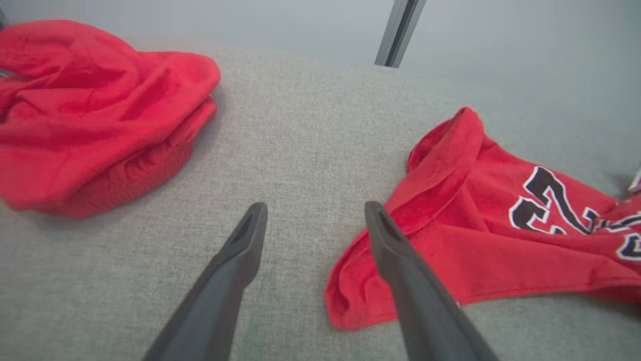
Operator: Determine whether the spot at pixel x=287, y=58 is positioned farther from the camera than the spot at pixel x=575, y=42.
Robot: No
Operator: Give me the depth of the spot at pixel x=164, y=142. Reply in plain English.
Robot: Measured from the camera, the spot at pixel x=164, y=142 is 15.5 cm away.
Operator: Please report the distance between the lens and the spot at pixel x=57, y=268. Reply in plain English.
Robot: The distance from the camera to the spot at pixel x=57, y=268 is 12.8 cm.
Operator: For this image, determine the depth of the spot at pixel x=185, y=177. Reply in plain English.
Robot: The distance from the camera to the spot at pixel x=185, y=177 is 17.3 cm.
Operator: So how far away from us is the spot at pixel x=514, y=336 in this picture? Reply in plain English.
Robot: The estimated depth of the spot at pixel x=514, y=336 from the camera is 14.6 cm.
Operator: Would the spot at pixel x=151, y=237 be more than 30 cm from the camera in this shot?
Robot: No
